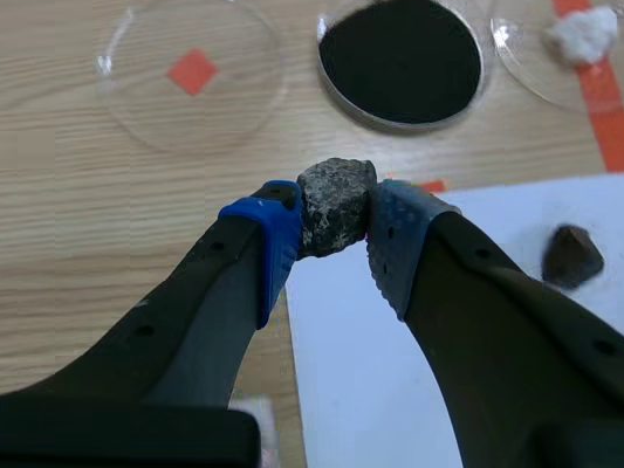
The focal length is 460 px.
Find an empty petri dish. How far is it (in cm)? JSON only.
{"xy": [189, 74], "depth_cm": 22.5}
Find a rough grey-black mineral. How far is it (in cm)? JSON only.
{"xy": [337, 205], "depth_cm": 14.0}
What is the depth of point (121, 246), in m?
0.202
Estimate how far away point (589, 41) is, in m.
0.223
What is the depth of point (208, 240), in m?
0.107
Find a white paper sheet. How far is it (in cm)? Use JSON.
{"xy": [374, 374], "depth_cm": 18.9}
